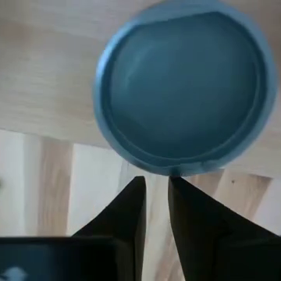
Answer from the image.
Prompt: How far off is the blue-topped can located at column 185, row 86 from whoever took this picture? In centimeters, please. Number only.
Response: 12

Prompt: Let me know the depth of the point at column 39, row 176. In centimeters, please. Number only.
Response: 23

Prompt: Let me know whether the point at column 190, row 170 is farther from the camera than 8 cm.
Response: Yep.

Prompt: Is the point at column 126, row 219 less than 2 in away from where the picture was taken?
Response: Nope.

